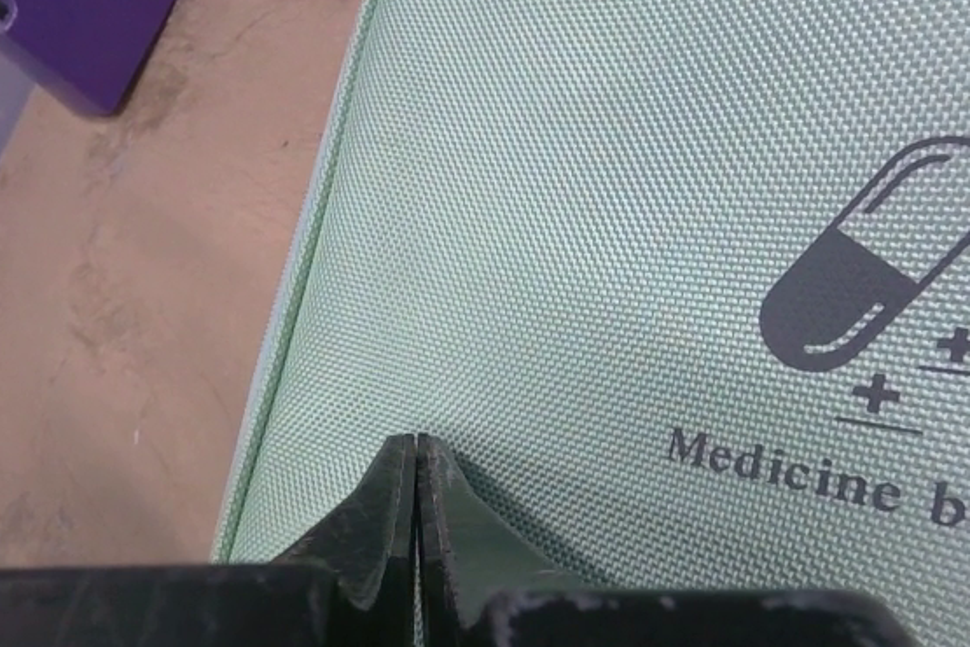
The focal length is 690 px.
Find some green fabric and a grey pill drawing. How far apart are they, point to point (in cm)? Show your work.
Green fabric: pixel (591, 140), depth ≈ 13.1 cm
Grey pill drawing: pixel (902, 231), depth ≈ 10.0 cm
Difference across the image ≈ 4.5 cm
Depth difference = 13.1 − 10.0 = 3.1 cm
Straight-line distance = √(difference across the image² + depth difference²) = √(4.5² + 3.1²) = 5.5 cm
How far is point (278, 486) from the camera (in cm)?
16.1
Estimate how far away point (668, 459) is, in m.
0.112
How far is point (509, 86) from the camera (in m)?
0.144
